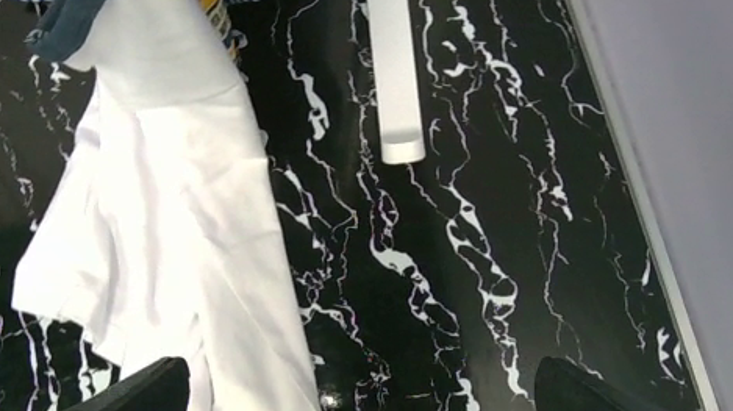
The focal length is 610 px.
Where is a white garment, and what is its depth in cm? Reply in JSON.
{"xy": [158, 247], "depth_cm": 40.8}
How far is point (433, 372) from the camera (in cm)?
41.6
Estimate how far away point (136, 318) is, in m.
0.402
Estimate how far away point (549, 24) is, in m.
0.461
